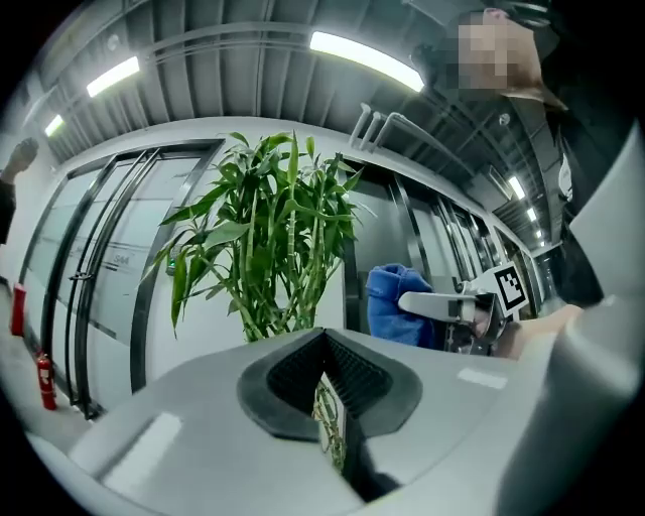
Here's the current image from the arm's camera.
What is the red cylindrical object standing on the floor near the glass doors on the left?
A fire extinguisher
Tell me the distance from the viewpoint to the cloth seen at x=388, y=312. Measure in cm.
18 cm.
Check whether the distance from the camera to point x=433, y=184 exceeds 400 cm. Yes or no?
No.
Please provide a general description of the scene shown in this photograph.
The wide-angle view shows an indoor space with glass doors, white walls and a ceiling lit by long fluorescent lights. A tall leafy plant stands near the centre, behind the pale body of a gripper, while a blue cloth is held by another gripper to its right. A person whose face has been pixelated is partly visible at the upper right.
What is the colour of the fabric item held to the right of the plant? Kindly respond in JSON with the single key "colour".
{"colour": "blue"}
